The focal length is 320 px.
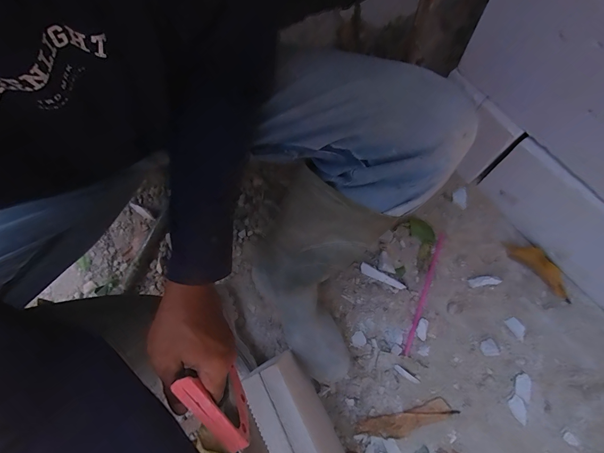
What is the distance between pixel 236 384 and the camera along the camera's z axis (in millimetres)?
394

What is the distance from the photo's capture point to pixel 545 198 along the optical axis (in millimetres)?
520

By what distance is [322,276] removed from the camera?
1.745 ft

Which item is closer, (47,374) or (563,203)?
(47,374)

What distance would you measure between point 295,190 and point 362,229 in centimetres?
10.8

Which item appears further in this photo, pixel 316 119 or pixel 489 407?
pixel 489 407

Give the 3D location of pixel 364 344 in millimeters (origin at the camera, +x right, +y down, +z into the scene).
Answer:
(120, 224, 617)

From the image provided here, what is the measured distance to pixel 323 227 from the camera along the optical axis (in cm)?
45.6

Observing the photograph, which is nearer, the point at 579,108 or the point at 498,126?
the point at 579,108

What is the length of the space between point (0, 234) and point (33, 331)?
0.20m

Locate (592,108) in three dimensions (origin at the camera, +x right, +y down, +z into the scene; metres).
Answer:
(0.353, -0.144, 0.393)

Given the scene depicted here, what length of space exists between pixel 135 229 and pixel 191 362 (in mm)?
506

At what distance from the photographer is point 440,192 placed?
26.99 inches

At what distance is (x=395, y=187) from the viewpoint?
1.176 feet

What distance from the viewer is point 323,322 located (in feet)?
1.90

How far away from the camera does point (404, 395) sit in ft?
1.92

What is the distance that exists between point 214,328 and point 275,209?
415 millimetres

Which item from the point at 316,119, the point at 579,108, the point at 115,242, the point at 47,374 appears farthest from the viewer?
the point at 115,242

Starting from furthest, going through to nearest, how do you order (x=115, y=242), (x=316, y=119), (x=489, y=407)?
(x=115, y=242)
(x=489, y=407)
(x=316, y=119)

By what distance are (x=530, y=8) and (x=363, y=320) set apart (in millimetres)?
531

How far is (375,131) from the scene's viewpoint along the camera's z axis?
0.32 m

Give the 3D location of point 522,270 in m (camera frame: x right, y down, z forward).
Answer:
(0.423, 0.085, 0.621)

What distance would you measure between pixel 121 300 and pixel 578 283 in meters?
0.80
